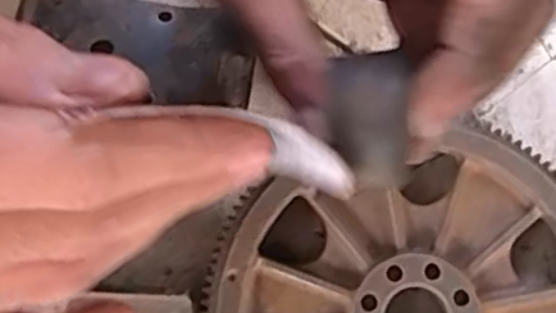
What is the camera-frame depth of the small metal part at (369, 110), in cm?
17.9
